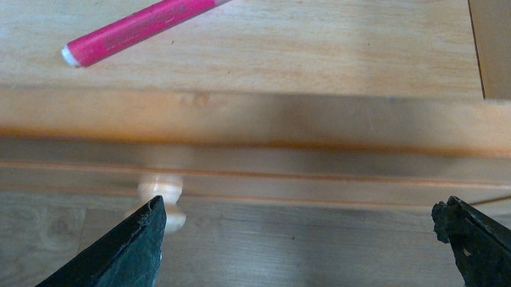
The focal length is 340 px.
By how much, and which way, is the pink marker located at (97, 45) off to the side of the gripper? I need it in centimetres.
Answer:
My estimate is 11.1 cm left.
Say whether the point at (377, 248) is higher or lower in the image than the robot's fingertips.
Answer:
The point at (377, 248) is lower in the image.
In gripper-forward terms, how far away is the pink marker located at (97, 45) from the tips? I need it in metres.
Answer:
That'd be 0.119 m.
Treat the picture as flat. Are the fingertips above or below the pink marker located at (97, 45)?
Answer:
The fingertips appear below the pink marker located at (97, 45) in the picture.
